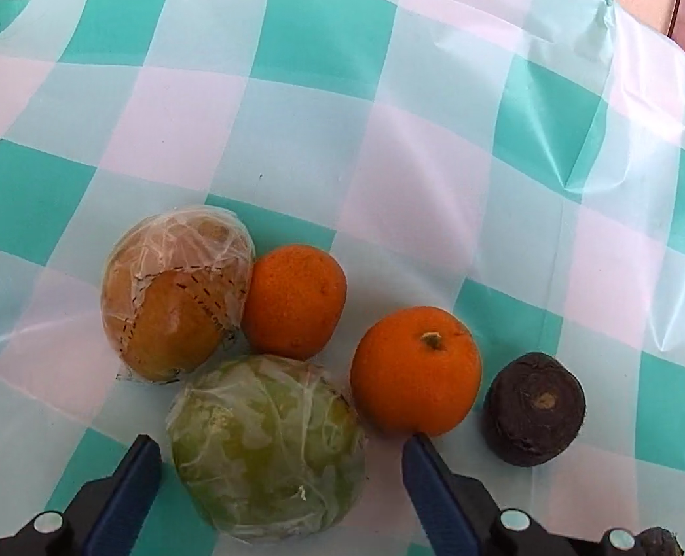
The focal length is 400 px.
<question>The point at (101,258) vs the point at (600,228), which is nearer the lens? Tell me briefly.</question>
<answer>the point at (101,258)</answer>
<question>The point at (149,204) vs the point at (200,252), which is nearer the lens? Tell me briefly.</question>
<answer>the point at (200,252)</answer>
<question>The point at (228,203) is less than 8 cm from camera, true? (Y/N)</question>
<answer>N.</answer>
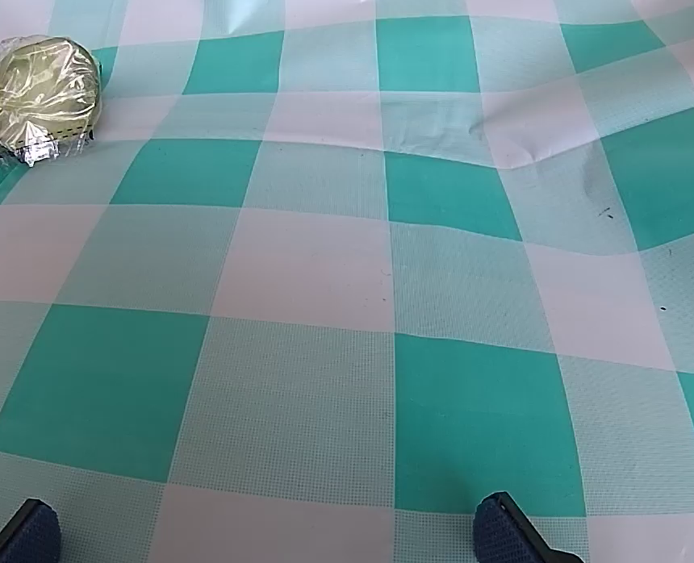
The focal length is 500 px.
<question>The point at (383,294) vs the point at (414,400), which is nearer the lens? Tell me briefly.</question>
<answer>the point at (414,400)</answer>
<question>The point at (43,391) vs the point at (302,68), which is nearer the lens? Tell me briefly.</question>
<answer>the point at (43,391)</answer>
<question>The point at (658,382) is less than 9.6 cm from camera, true? (Y/N)</question>
<answer>N.</answer>
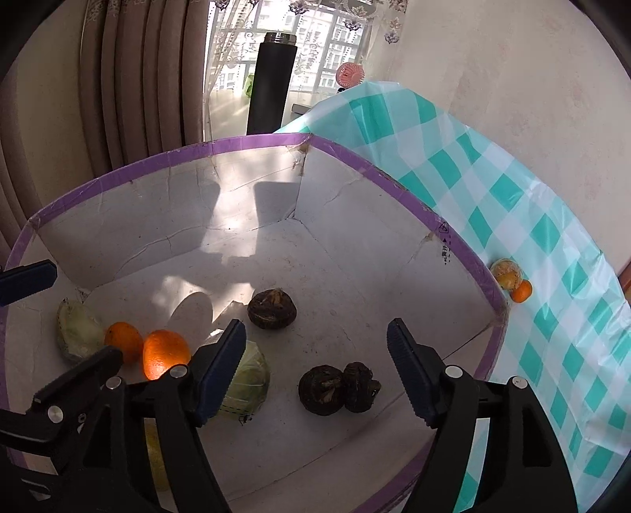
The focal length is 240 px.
<question>The point at (483,344) vs the point at (191,74), which is nearer the lens? Tell me briefly.</question>
<answer>the point at (483,344)</answer>
<question>The point at (426,449) vs the point at (336,300), which is nearer the lens? Tell me briefly.</question>
<answer>the point at (426,449)</answer>
<question>The point at (411,128) is less than 68 cm from camera, true? (Y/N)</question>
<answer>Y.</answer>
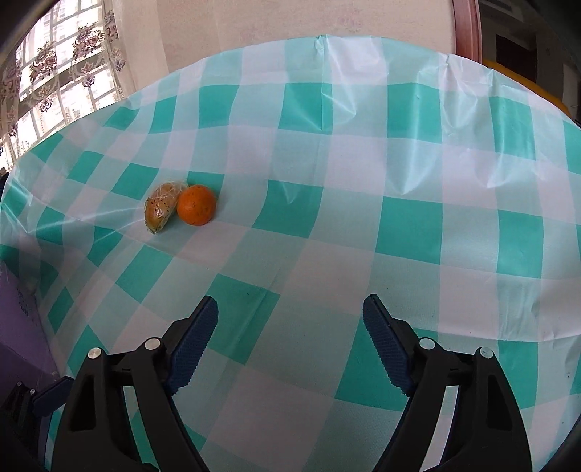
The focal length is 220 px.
<question>The point at (195,82) vs the point at (266,418), which is nearer the lens? Tell me briefly.</question>
<answer>the point at (266,418)</answer>
<question>The point at (296,48) vs the point at (143,231), which is nearer the lens? Tell me briefly.</question>
<answer>the point at (296,48)</answer>
<question>The point at (463,277) is less than 20 cm from camera, true? (Y/N)</question>
<answer>Y.</answer>
